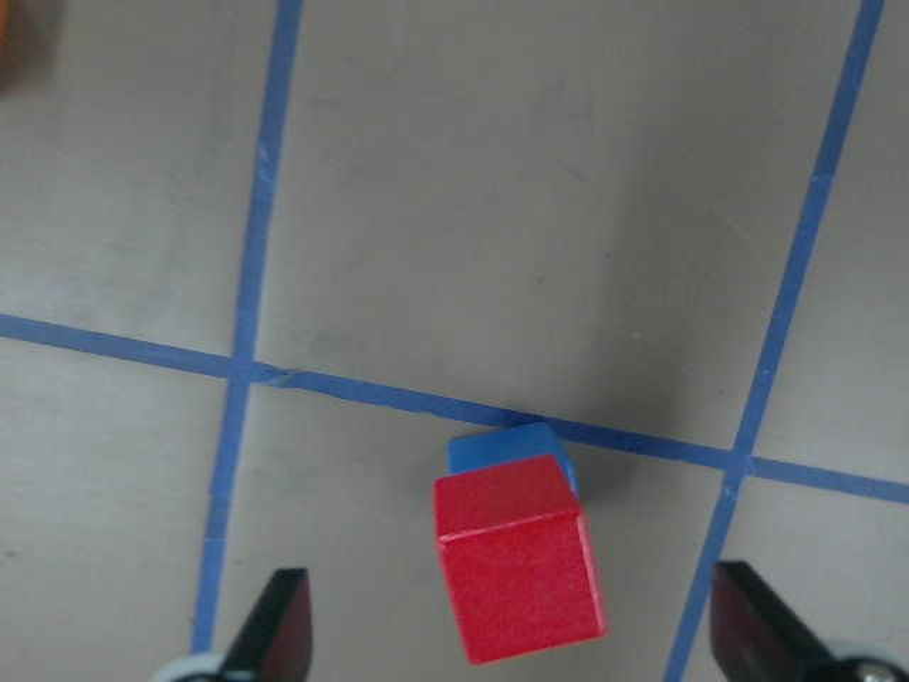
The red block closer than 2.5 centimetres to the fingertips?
No

